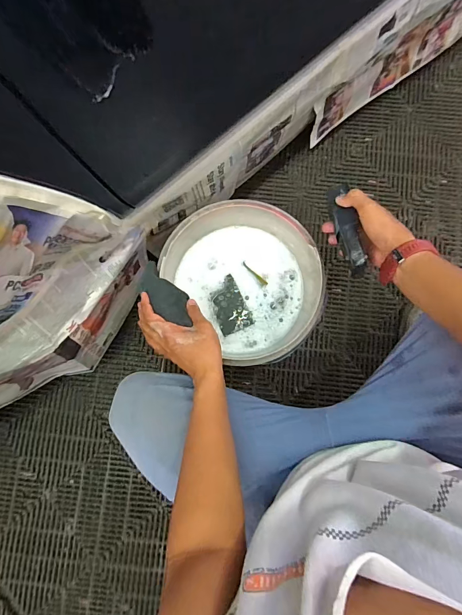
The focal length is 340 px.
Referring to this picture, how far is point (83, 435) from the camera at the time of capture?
2.860ft

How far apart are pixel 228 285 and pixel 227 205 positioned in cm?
16.6

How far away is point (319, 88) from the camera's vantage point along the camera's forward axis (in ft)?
2.131

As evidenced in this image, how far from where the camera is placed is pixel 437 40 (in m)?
0.849

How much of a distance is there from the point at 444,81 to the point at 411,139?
0.208 m

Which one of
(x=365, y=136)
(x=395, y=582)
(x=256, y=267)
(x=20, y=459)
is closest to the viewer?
(x=395, y=582)

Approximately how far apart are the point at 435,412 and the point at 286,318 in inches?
12.54

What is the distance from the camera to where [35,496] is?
847mm

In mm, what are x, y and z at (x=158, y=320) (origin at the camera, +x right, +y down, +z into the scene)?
(-117, 22, 550)

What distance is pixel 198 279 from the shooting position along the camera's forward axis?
27.96 inches

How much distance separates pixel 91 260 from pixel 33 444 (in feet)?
1.947

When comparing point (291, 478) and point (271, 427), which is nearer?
point (291, 478)

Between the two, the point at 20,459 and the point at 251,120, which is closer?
the point at 251,120

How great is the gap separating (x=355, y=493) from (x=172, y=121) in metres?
0.518

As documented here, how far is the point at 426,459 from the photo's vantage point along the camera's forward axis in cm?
45.8

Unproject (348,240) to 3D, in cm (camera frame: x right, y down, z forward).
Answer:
(17.6, -10.0, 50.8)

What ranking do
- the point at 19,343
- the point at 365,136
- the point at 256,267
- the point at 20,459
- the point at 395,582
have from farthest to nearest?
the point at 365,136 → the point at 20,459 → the point at 256,267 → the point at 19,343 → the point at 395,582

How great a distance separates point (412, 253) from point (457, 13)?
76.6cm

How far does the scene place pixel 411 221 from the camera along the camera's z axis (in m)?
0.937

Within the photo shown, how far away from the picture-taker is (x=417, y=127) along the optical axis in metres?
0.961

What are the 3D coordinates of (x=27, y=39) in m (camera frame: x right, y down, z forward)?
(-0.141, -0.187, 0.235)

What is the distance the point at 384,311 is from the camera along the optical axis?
901mm
